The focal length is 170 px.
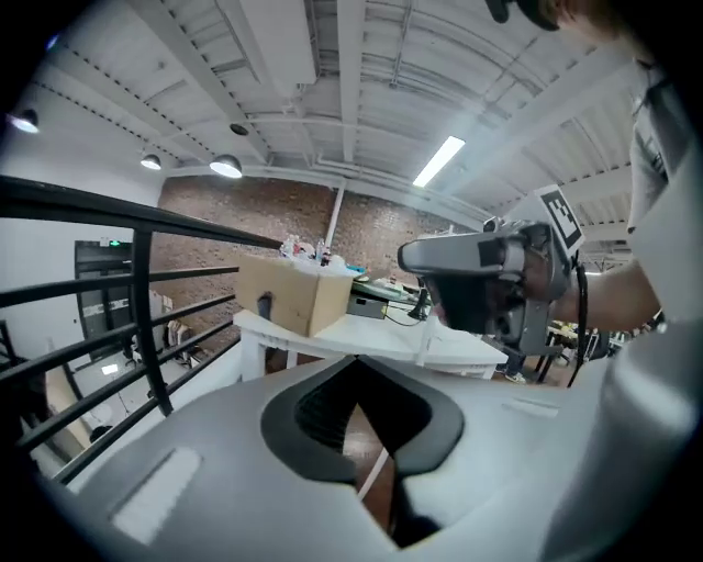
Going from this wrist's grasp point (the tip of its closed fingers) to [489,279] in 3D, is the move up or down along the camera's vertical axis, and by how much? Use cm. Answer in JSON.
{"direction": "up", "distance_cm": 5.2}

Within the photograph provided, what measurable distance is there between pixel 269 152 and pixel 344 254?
9.477 feet

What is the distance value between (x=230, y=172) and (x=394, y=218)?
3.12 m

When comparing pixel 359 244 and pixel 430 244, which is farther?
pixel 359 244

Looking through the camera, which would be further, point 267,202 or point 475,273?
point 267,202

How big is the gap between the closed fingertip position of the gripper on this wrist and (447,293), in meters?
0.10

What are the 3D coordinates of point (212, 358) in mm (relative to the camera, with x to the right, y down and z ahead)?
(-852, 498, 772)

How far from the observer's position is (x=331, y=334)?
0.39m

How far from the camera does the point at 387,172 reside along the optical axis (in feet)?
10.53

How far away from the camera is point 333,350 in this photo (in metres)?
0.37

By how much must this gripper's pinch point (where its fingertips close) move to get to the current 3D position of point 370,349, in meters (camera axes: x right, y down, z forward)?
(0.035, 0.117, 0.259)

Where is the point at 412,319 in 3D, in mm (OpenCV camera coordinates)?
(258, 185, 676)

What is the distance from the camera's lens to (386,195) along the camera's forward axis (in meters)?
3.25

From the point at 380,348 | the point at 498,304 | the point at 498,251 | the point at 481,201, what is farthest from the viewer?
the point at 481,201

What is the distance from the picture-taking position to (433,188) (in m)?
3.08

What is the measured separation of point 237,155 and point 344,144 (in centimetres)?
306.1

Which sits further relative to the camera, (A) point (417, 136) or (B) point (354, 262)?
(B) point (354, 262)

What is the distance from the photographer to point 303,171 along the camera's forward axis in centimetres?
303.6

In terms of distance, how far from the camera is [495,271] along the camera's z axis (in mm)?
99

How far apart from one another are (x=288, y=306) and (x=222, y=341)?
4.53 m

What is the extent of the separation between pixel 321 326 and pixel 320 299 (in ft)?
0.27

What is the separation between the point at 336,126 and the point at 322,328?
3.04m

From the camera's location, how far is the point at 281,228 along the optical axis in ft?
10.72

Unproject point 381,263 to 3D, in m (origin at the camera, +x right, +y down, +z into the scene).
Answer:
(0.605, -0.271, 3.382)

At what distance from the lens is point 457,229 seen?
338.5cm

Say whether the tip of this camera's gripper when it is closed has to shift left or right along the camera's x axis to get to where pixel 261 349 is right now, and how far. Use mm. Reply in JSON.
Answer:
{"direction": "left", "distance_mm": 261}

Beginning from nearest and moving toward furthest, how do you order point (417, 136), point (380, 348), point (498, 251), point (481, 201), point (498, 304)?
point (498, 251) < point (498, 304) < point (380, 348) < point (417, 136) < point (481, 201)
